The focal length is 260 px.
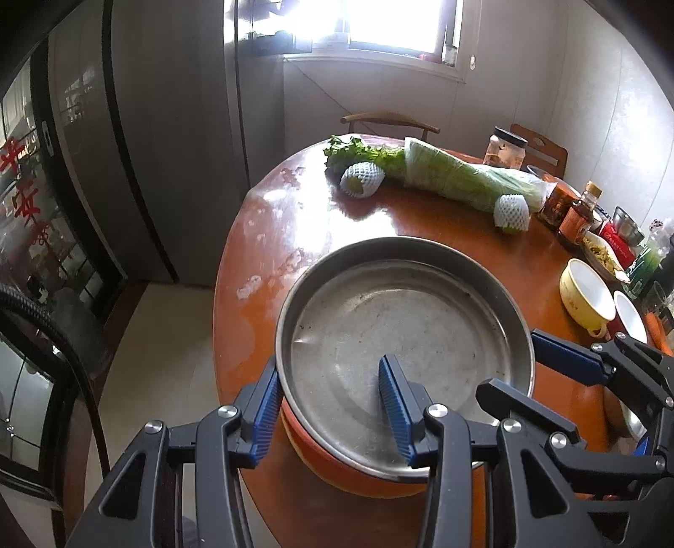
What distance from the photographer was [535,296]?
0.269 metres

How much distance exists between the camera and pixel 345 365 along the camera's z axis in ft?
0.427

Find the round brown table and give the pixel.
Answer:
(421, 231)

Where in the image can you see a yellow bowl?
(585, 295)

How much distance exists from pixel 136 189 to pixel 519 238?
121.9 cm

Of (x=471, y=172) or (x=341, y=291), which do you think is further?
(x=471, y=172)

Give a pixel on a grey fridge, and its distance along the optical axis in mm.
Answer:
(168, 148), 630 mm

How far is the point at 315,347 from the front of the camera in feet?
0.439

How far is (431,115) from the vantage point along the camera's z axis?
3.427ft

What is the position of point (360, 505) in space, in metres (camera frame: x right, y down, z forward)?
(0.018, 0.146, 0.135)

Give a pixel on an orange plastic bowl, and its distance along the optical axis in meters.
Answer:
[356, 482], 0.125 meters

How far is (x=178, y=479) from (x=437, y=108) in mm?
1519

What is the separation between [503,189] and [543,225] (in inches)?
7.19

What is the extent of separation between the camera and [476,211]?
38.5 centimetres

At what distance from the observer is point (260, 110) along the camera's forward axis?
2.519 feet

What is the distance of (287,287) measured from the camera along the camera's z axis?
0.833 ft

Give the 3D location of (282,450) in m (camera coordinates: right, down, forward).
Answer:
(-0.037, 0.112, 0.159)

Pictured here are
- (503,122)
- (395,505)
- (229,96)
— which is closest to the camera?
(395,505)

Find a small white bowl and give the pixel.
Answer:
[629, 316]

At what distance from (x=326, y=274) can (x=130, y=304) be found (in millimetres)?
1469

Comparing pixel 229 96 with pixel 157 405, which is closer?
pixel 229 96

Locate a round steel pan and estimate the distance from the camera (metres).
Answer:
(399,333), 0.142 metres

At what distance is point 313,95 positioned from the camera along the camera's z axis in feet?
3.298
